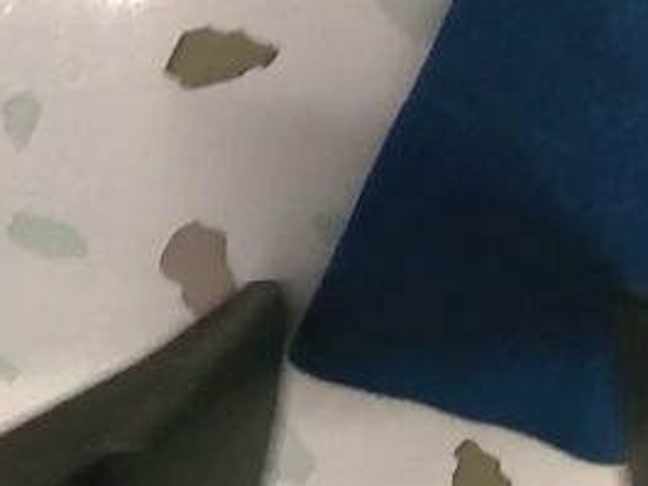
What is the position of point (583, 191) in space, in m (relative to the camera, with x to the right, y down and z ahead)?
(0.040, -0.008, 0.143)

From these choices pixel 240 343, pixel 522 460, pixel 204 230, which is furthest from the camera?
pixel 522 460

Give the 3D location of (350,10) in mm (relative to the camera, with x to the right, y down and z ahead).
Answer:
(4, -32, 132)

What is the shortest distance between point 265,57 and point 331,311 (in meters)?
0.043

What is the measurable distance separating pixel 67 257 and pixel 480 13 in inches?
2.86

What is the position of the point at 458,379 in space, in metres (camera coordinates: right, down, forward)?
(0.023, 0.023, 0.161)

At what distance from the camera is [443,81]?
13.6cm

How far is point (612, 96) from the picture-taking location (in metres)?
0.134

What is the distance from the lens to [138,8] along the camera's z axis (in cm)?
13.3

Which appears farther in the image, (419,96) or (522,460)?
(522,460)

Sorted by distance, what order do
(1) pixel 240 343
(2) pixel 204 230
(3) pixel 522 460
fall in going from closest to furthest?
(1) pixel 240 343
(2) pixel 204 230
(3) pixel 522 460

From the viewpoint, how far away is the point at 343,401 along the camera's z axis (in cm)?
16.6

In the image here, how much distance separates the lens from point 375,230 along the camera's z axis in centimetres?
14.8

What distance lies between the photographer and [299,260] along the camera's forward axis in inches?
6.00

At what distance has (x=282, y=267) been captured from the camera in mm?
153

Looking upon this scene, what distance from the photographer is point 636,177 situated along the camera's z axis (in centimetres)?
14.1

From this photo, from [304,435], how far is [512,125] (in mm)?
66

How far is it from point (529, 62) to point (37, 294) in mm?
83

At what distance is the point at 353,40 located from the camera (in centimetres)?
13.4

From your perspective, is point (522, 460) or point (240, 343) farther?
point (522, 460)

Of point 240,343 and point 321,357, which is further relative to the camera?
point 321,357
